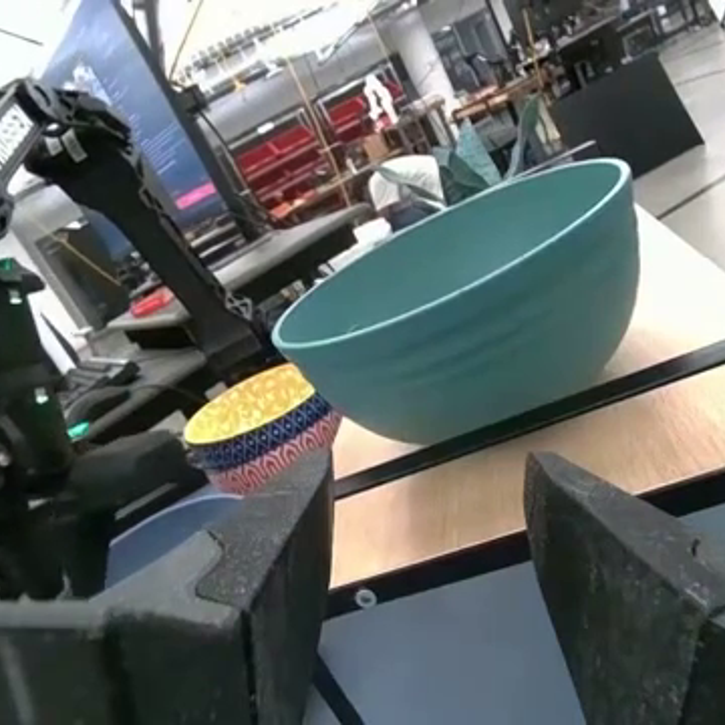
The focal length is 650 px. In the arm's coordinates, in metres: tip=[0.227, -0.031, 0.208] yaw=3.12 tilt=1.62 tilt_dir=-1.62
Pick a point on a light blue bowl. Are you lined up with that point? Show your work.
Light blue bowl: at (464, 329)
Going straight down, the gripper lands: below the image
Gap right in the image ≈ 0.015 m
Gap up in the image ≈ 0.111 m
Image right, in the arm's axes = (cos(yaw), sin(yaw)) = (cos(3.12), sin(3.12)) = (-1.000, 0.022)
Image up, in the arm's axes = (-sin(yaw), cos(yaw)) = (-0.022, -1.000)
Move = gap right × image right + gap up × image up = 0.015 × (-1.000, 0.022) + 0.111 × (-0.022, -1.000) = (-0.017, -0.111) m
Goal = tip + move = (0.227, -0.031) + (-0.017, -0.111) = (0.210, -0.142) m
Length of the move = √((-0.017)² + (-0.111)²) = 0.112 m
Lined up (within 0.02 m)? 0.112 ≥ 0.02, so no
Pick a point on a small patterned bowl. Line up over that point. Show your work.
Small patterned bowl: at (270, 419)
Going straight down, the gripper lands: below the image
Gap right in the image ≈ -0.136 m
Gap up in the image ≈ 0.337 m
Image right, in the arm's axes = (cos(yaw), sin(yaw)) = (cos(3.12), sin(3.12)) = (-1.000, 0.022)
Image up, in the arm's axes = (-sin(yaw), cos(yaw)) = (-0.022, -1.000)
Move = gap right × image right + gap up × image up = -0.136 × (-1.000, 0.022) + 0.337 × (-0.022, -1.000) = (0.129, -0.340) m
Goal = tip + move = (0.227, -0.031) + (0.129, -0.340) = (0.356, -0.371) m
Length of the move = √(0.129² + (-0.340)²) = 0.364 m
Lined up to begin with (within 0.02 m)? 0.364 ≥ 0.02, so no
